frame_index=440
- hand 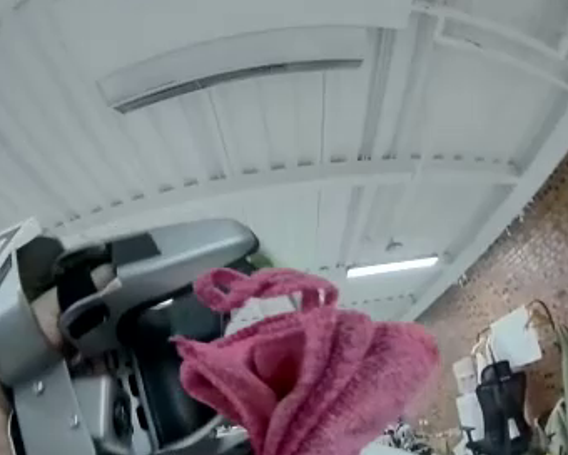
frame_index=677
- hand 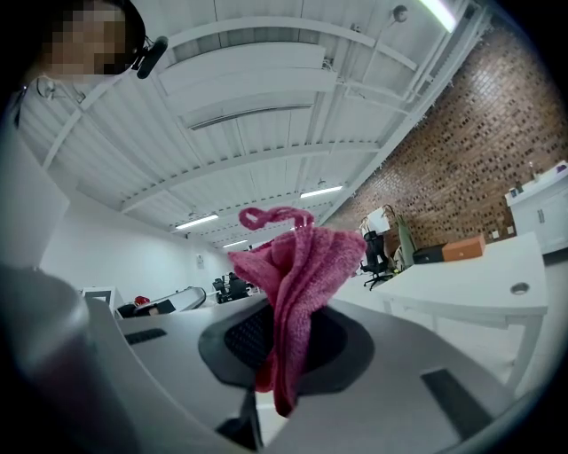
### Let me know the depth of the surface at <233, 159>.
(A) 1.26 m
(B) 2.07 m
B

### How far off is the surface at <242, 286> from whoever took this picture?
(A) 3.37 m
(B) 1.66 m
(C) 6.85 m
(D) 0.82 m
A

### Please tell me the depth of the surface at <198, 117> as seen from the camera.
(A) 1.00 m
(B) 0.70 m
A

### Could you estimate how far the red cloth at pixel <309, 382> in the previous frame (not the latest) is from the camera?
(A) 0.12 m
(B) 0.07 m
B

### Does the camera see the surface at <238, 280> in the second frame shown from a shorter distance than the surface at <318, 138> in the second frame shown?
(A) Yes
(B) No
B

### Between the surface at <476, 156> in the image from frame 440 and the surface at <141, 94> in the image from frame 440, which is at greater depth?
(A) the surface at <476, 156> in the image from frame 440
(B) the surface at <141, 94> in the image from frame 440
A

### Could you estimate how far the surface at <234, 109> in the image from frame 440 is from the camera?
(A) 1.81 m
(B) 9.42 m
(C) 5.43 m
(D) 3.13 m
A

